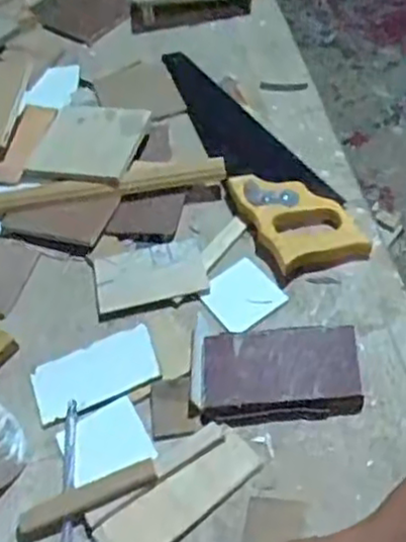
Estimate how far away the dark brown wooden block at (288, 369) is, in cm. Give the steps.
Edges: (192, 385), (360, 370)
Physical span ~ 14.9 cm
Span in the image = sqrt((360 - 192)**2 + (385 - 370)**2) = 169 px
Focal length ~ 690 px
Distance = focal length * physical span / span in the image = 690 * 14.9 / 169 = 60.8 cm
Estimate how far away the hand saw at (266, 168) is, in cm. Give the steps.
Edges: (182, 52), (329, 268)
Physical span ~ 29.6 cm
Span in the image = sqrt((329 - 182)**2 + (268 - 52)**2) = 261 px
Distance = focal length * physical span / span in the image = 690 * 29.6 / 261 = 78.3 cm
